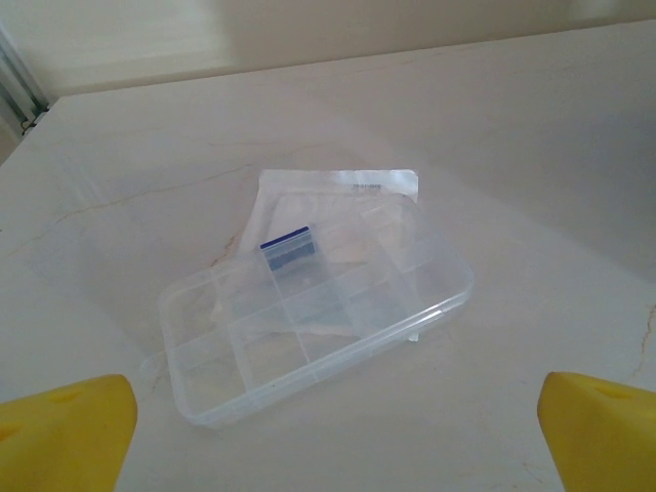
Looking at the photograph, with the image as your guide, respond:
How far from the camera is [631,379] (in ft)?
0.508

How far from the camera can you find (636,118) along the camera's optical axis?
10.57 inches

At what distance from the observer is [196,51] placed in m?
0.409

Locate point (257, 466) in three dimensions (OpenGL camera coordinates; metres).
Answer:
(-0.026, -0.083, -0.149)

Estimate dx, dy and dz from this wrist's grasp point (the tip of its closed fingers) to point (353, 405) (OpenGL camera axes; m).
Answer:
(0.008, -0.029, -0.067)

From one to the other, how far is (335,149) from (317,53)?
0.185m

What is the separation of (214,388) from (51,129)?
32.3cm

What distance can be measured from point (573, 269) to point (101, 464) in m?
0.201

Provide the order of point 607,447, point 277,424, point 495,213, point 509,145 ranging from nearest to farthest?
point 607,447 → point 277,424 → point 495,213 → point 509,145

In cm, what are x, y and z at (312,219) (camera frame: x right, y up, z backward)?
(-0.9, 1.4, -22.7)

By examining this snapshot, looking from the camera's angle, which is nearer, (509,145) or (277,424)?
(277,424)

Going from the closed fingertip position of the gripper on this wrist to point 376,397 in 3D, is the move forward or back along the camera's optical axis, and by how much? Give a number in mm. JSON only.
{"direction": "forward", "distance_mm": 68}

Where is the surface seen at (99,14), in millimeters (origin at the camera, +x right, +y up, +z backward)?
(-219, 221, -382)

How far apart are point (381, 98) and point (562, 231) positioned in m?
0.180

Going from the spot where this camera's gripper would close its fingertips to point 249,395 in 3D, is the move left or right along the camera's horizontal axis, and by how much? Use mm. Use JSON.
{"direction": "left", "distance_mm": 33}

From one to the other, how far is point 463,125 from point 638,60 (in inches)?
6.64

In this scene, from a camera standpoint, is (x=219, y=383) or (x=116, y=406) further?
(x=219, y=383)

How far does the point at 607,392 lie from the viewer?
0.078m

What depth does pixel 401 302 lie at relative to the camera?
0.186 m

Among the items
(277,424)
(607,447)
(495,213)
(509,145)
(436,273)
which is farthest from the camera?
(509,145)

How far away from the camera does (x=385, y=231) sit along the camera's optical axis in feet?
0.711

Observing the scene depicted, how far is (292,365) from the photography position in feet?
0.565

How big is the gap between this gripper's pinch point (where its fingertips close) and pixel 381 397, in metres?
0.075

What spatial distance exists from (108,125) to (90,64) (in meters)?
0.114

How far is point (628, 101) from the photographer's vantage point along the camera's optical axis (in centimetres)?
28.3

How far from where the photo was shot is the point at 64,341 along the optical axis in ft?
0.648

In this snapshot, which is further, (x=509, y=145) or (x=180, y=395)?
(x=509, y=145)
